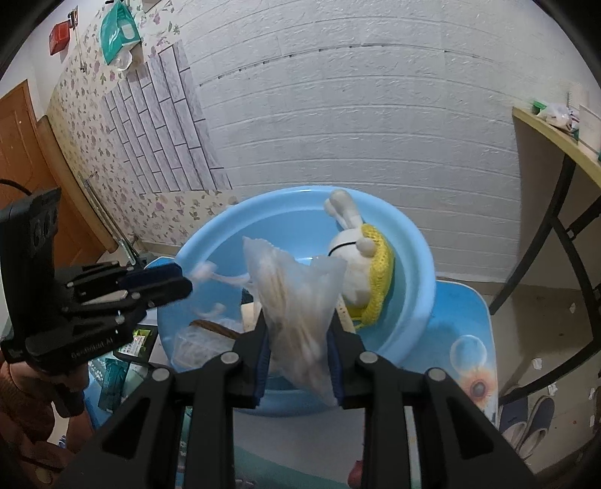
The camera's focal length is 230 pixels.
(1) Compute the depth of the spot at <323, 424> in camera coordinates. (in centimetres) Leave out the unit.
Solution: 16.9
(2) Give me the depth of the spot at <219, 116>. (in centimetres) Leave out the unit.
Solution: 58.9
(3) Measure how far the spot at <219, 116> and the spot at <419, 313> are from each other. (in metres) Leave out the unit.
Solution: 0.722
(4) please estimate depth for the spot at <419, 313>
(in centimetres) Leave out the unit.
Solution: 13.7
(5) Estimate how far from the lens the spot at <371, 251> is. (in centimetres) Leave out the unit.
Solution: 17.7
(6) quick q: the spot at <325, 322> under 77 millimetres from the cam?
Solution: no
